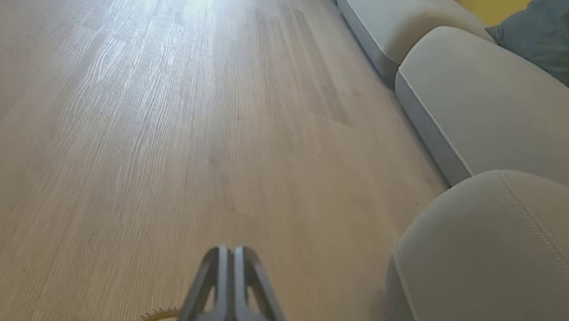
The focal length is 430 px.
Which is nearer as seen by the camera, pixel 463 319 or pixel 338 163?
pixel 463 319

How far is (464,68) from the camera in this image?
4.752 ft

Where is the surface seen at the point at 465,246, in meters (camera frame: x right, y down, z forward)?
(0.259, 0.125, 0.630)

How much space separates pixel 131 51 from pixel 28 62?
30.4 centimetres

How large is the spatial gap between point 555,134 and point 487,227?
60.2cm

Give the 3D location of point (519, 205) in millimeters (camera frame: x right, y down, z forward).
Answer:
(317, 63, 605)

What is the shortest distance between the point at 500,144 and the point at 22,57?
1.207 metres

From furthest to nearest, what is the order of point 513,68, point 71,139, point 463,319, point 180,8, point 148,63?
point 180,8, point 513,68, point 148,63, point 71,139, point 463,319

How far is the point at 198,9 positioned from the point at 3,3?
0.746m

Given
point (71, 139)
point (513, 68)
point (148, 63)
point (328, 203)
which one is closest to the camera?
point (71, 139)

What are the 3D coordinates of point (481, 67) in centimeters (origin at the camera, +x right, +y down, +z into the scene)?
(59.5, -27.9, 139.2)

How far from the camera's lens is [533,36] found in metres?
1.735

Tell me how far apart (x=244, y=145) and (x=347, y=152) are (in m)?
0.348

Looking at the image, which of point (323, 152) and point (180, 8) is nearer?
point (323, 152)

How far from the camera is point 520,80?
1.304 metres

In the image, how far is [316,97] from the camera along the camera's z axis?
1504 mm

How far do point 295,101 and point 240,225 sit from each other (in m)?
0.672

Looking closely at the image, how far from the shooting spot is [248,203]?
891mm

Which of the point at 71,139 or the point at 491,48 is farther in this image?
the point at 491,48

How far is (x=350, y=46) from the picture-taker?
2189 mm

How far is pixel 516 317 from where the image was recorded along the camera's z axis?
0.518 metres

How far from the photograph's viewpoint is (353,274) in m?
0.858

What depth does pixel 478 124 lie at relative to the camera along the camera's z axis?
50.90 inches
